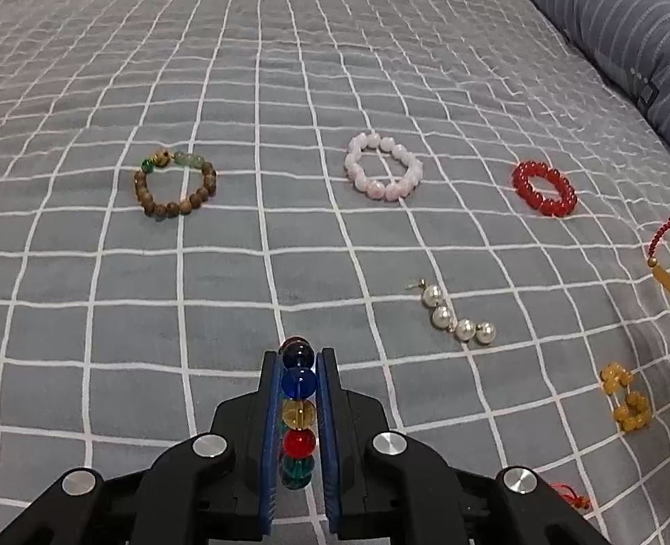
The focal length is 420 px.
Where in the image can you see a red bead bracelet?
(545, 188)

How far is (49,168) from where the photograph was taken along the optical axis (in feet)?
0.82

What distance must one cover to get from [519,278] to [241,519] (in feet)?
0.81

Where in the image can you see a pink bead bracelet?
(384,167)

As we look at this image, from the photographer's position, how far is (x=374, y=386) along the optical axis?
20.3 cm

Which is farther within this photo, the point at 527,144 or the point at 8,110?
the point at 527,144

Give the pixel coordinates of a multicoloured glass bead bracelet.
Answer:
[298, 414]

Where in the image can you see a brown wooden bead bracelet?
(175, 183)

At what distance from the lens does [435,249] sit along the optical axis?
0.26m

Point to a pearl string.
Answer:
(441, 316)

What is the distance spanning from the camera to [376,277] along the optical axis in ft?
0.79

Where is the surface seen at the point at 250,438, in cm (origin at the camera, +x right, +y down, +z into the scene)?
(-1.6, 3.3, 7.9)

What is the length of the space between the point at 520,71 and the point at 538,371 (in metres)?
0.55

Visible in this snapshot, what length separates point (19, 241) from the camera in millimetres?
206

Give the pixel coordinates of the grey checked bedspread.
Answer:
(232,104)

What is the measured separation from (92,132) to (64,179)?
64 mm

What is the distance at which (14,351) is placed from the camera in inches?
6.51

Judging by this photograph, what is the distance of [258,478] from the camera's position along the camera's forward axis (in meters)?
0.07

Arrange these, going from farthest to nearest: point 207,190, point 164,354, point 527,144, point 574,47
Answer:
1. point 574,47
2. point 527,144
3. point 207,190
4. point 164,354

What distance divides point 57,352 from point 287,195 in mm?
172

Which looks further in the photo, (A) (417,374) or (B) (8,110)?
(B) (8,110)

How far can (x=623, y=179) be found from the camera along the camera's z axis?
1.379 feet

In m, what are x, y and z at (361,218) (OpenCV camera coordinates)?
(0.017, -0.035, 0.272)
